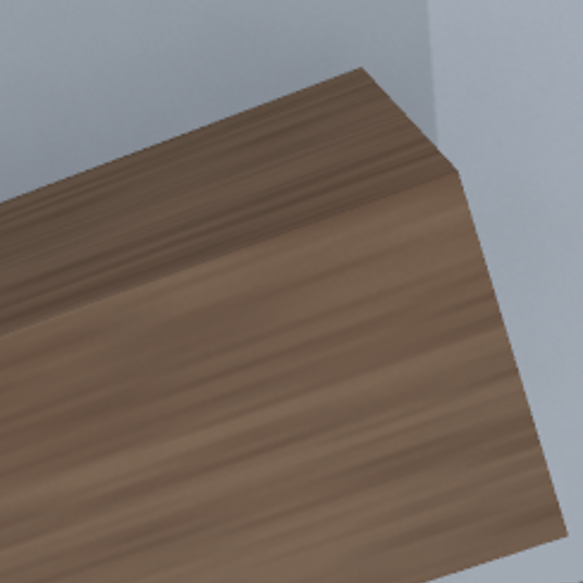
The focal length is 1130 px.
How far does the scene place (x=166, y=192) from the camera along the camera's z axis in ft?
0.547

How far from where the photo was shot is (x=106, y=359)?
0.467 feet

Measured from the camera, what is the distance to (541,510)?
6.32 inches

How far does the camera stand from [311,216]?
14.1cm

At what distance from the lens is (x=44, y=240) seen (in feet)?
0.544

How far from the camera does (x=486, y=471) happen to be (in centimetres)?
15.7

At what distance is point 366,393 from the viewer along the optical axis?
15.0cm
